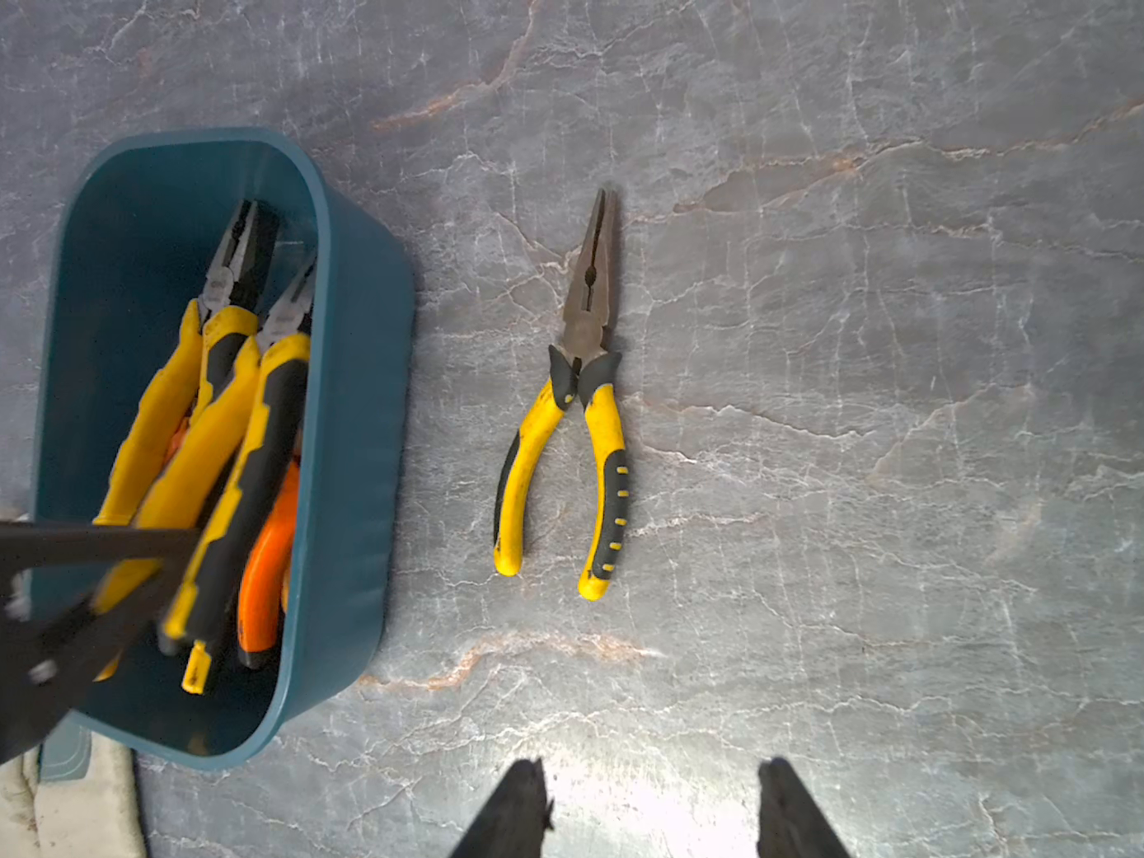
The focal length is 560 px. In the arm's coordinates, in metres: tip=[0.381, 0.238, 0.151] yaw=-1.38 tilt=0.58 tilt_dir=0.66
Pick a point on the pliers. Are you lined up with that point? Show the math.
Pliers: at (582, 362)
Spot straight below the gripper: (743, 631)
Gap right in the picture ≈ -0.066 m
Gap up in the picture ≈ 0.104 m
Picture right, in the arm's axes = (cos(yaw), sin(yaw)) = (cos(-1.38), sin(-1.38)) = (0.190, -0.982)
Picture up, in the arm's axes = (-sin(yaw), cos(yaw)) = (0.982, 0.190)
Move = gap right × picture right + gap up × picture up = -0.066 × (0.190, -0.982) + 0.104 × (0.982, 0.190) = (0.090, 0.085) m
Goal = tip + move = (0.381, 0.238) + (0.090, 0.085) = (0.471, 0.323) m
Distance to move = √(0.090² + 0.085²) = 0.124 m
Lined up (within 0.02 m)? 0.124 ≥ 0.02, so no
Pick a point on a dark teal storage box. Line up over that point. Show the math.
Dark teal storage box: at (164, 187)
Spot straight below the gripper: (743, 631)
Gap right in the picture ≈ -0.267 m
Gap up in the picture ≈ 0.188 m
Picture right, in the arm's axes = (cos(yaw), sin(yaw)) = (cos(-1.38), sin(-1.38)) = (0.190, -0.982)
Picture up, in the arm's axes = (-sin(yaw), cos(yaw)) = (0.982, 0.190)
Move = gap right × picture right + gap up × picture up = -0.267 × (0.190, -0.982) + 0.188 × (0.982, 0.190) = (0.134, 0.298) m
Goal = tip + move = (0.381, 0.238) + (0.134, 0.298) = (0.515, 0.536) m
Distance to move = √(0.134² + 0.298²) = 0.327 m
Lined up before the move (within 0.02 m)? 0.327 ≥ 0.02, so no
